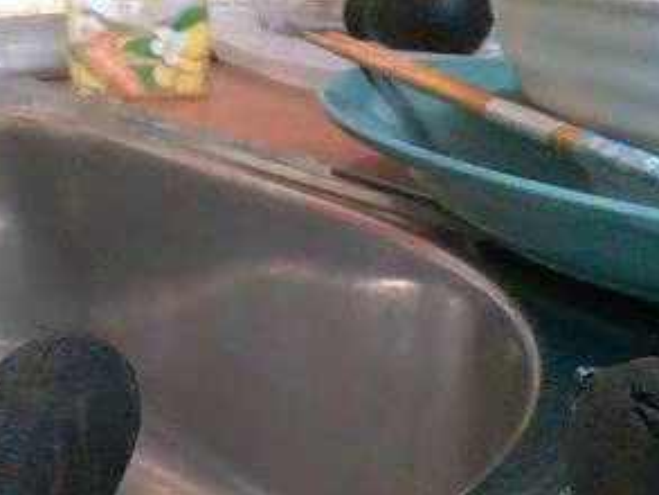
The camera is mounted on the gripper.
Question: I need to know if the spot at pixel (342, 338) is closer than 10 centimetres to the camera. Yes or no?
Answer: No.

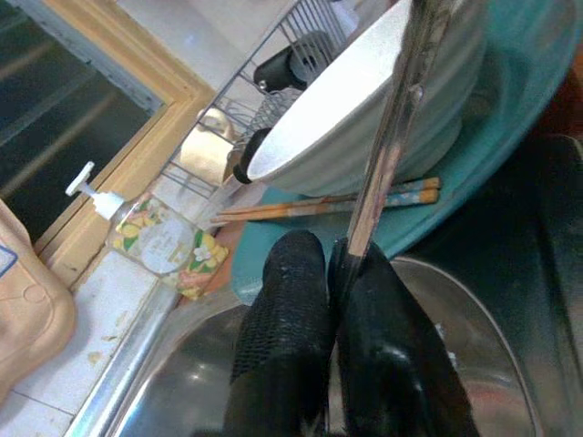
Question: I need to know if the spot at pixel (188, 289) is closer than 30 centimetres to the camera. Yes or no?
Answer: No.

